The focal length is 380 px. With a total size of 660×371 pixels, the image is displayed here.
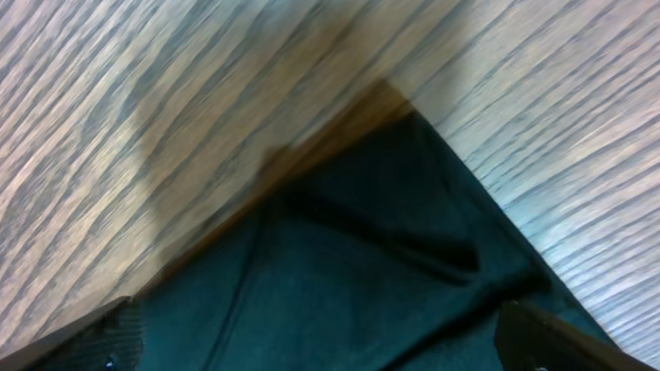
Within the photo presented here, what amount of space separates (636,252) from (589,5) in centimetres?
9.8

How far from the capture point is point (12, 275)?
151mm

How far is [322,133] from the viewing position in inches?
5.09

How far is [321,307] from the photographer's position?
159 millimetres

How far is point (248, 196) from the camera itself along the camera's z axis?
13.9 cm

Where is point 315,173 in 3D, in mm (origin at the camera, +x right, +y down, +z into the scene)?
(-5, -4, 135)

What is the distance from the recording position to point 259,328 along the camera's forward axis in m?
0.163

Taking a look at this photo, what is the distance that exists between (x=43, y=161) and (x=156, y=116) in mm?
47

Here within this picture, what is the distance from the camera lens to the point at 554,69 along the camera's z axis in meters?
0.122

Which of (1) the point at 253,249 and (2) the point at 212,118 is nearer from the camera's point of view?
(2) the point at 212,118

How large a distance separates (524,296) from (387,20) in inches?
4.84

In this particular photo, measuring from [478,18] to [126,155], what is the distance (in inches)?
4.93

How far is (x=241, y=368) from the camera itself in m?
0.172

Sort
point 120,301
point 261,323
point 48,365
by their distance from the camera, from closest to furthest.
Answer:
point 48,365
point 120,301
point 261,323

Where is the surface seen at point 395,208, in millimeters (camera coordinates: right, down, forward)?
(24, 8, 141)

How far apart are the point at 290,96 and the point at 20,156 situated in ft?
0.327

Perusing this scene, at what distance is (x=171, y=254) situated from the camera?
14.8 centimetres

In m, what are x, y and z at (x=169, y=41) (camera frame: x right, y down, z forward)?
(-0.050, -0.045, 0.116)

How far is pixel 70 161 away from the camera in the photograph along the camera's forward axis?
13.2 centimetres

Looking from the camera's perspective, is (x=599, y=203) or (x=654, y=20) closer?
(x=654, y=20)

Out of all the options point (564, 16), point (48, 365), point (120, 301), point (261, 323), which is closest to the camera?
point (48, 365)

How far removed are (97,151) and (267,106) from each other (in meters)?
0.063
